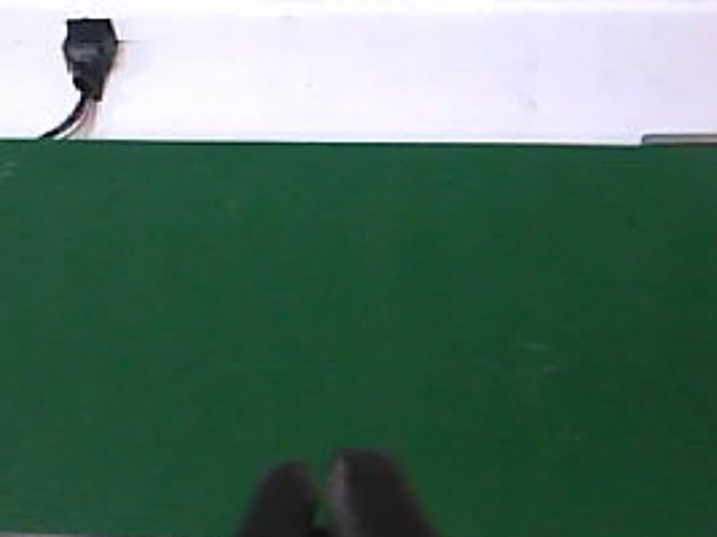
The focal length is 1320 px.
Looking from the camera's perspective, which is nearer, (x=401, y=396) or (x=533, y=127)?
(x=401, y=396)

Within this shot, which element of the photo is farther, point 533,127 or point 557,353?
point 533,127

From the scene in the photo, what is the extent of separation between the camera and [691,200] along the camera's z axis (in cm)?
41.2

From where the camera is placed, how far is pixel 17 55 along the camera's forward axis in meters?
0.58

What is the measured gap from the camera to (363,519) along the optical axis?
0.10 m

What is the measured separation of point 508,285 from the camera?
0.40 metres

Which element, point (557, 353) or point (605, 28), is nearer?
point (557, 353)

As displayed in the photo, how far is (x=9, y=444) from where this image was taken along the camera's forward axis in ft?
1.23

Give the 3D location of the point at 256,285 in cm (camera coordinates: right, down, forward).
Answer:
(-3.1, 0.5, 40.3)

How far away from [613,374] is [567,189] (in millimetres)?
70

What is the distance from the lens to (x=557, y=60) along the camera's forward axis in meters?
0.56

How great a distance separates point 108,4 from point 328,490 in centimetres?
52.5

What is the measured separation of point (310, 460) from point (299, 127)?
0.694 feet

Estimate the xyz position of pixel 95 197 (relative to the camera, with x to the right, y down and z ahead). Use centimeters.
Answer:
(-8.6, -2.3, 43.1)

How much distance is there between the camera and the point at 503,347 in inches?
15.10

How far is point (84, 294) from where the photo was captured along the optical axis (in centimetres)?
40.7

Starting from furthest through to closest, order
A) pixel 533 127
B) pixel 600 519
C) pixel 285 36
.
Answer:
1. pixel 285 36
2. pixel 533 127
3. pixel 600 519

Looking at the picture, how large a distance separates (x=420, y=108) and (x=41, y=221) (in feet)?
0.60

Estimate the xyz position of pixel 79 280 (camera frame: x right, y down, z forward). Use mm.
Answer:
(-87, 4, 410)

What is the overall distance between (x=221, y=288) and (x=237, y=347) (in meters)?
0.02

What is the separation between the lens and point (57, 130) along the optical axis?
0.54 meters

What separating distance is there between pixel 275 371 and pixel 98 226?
83mm

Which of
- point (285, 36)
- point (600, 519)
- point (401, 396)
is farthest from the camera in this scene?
point (285, 36)
